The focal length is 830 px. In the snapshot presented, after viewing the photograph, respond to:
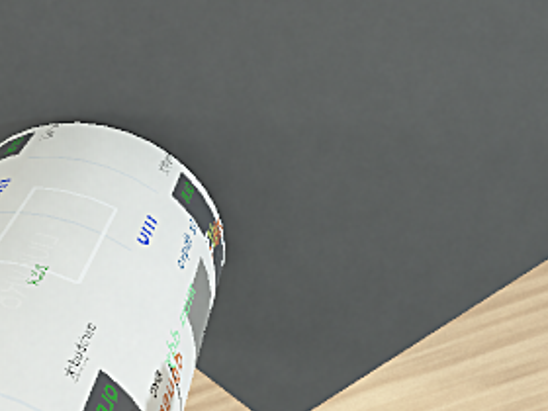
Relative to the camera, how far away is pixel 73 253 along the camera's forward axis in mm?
162

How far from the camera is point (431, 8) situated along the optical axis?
181mm

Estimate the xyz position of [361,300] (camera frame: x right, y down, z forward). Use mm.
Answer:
(24, 26, 228)

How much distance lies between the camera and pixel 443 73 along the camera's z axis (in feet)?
0.62

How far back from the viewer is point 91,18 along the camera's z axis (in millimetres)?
192

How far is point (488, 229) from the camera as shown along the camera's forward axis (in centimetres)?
21.1

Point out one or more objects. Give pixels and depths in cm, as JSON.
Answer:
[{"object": "can", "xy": [36, 351], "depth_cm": 14.1}]

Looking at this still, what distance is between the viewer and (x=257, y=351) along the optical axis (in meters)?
0.24

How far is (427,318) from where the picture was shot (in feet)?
0.75

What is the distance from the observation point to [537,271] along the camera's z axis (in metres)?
0.22
